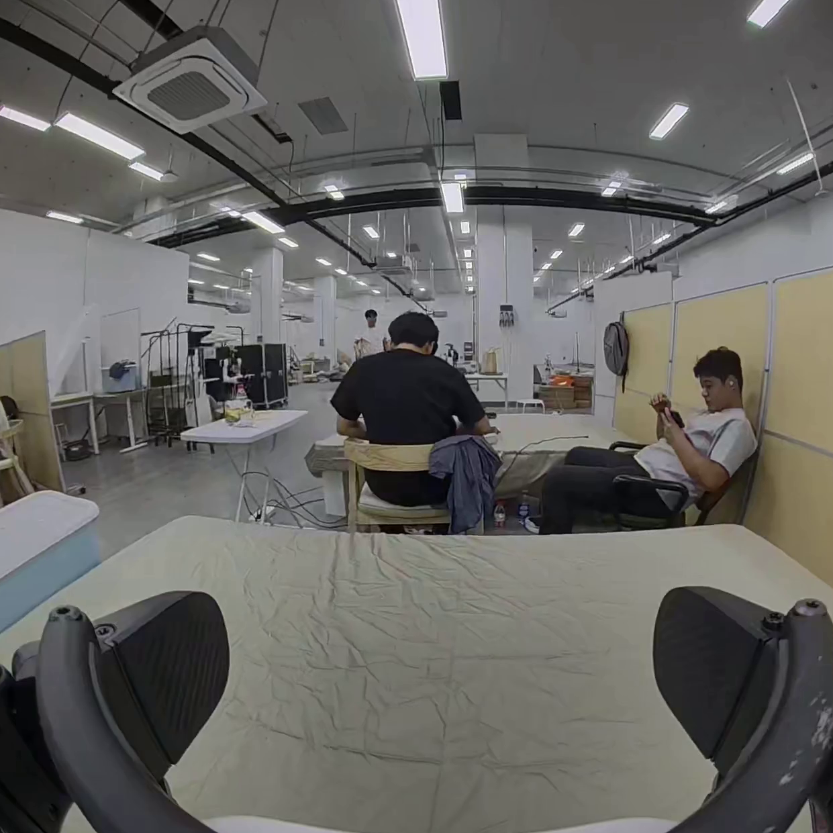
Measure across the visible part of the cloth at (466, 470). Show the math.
True span: about 33.0 cm
Opposite edges: (454, 435), (483, 518)
Span in pixels = sqrt((483 - 454)^2 + (518 - 435)^2) = 88 px
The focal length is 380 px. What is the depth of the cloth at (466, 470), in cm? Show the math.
Distance from the camera = focal length * true span / span in pixels = 380 * 33.0 / 88 = 142.5 cm
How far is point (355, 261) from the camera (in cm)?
761.5
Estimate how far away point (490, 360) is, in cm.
449.6
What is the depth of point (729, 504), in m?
1.467
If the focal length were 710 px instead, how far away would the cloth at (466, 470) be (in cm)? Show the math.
Distance from the camera = focal length * true span / span in pixels = 710 * 33.0 / 88 = 266.2 cm
